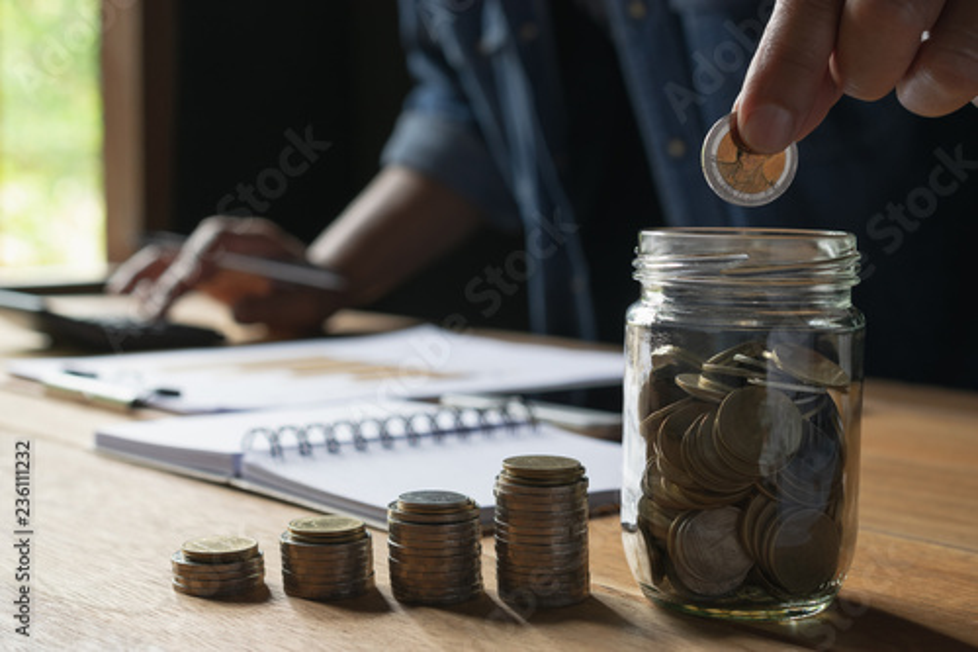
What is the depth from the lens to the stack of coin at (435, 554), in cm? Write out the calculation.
Edge pixels: (435, 489), (435, 606)
Actual span across the line of sight ≈ 3.1 cm
Apparent span = 606 − 489 = 117 px
Focal length ≈ 2730 px
Distance = focal length × actual span ÷ apparent span = 2730 × 3.1 ÷ 117 = 72.3 cm
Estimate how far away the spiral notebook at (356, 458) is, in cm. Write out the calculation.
Edge pixels: (98, 448), (621, 448)
Actual span across the line of sight ≈ 16.7 cm
Apparent span = 621 − 98 = 523 px
Distance = focal length × actual span ÷ apparent span = 2730 × 16.7 ÷ 523 = 87.2 cm
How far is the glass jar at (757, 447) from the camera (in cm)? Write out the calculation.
Edge pixels: (749, 228), (735, 617)
Actual span across the line of sight ≈ 10.0 cm
Apparent span = √((749 − 735)² + (617 − 228)²) = 389 px
Distance = focal length × actual span ÷ apparent span = 2730 × 10.0 ÷ 389 = 70.2 cm
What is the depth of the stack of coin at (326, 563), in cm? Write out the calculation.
Edge pixels: (280, 559), (373, 559)
Actual span across the line of sight ≈ 2.4 cm
Apparent span = 373 − 280 = 93 px
Distance = focal length × actual span ÷ apparent span = 2730 × 2.4 ÷ 93 = 70.5 cm
